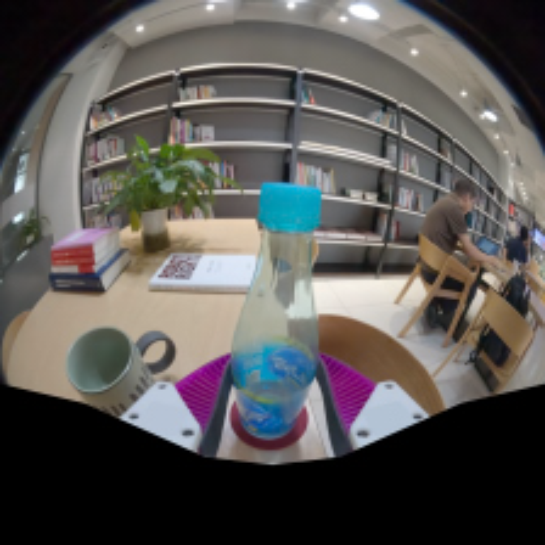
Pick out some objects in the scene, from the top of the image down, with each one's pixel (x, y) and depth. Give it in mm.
- stacked book: [181, 130]; 1383 mm
- gray bookshelf: [390, 161]; 1657 mm
- stacked book: [322, 178]; 1778 mm
- green potted plant: [152, 183]; 430 mm
- stacked book: [334, 232]; 2003 mm
- wooden chair: [439, 259]; 1035 mm
- white book: [181, 271]; 457 mm
- wooden chair: [378, 356]; 348 mm

